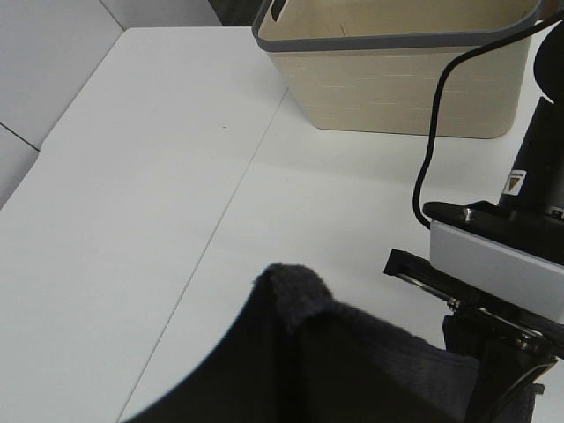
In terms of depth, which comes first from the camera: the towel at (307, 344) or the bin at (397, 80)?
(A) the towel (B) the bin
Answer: A
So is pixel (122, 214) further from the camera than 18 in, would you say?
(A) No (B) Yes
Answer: B
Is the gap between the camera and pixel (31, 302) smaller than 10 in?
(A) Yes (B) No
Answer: B
